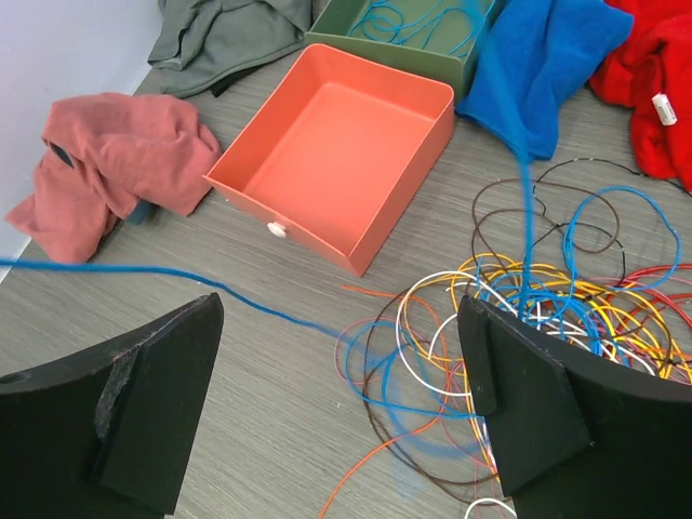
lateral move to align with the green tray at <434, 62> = Right: 8.6 cm.
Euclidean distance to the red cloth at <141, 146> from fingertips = 40.1 cm.
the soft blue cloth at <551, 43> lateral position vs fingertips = Right: 19.2 cm.
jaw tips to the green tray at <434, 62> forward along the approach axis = 33.4 cm.
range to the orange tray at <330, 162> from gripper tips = 34.6 cm.
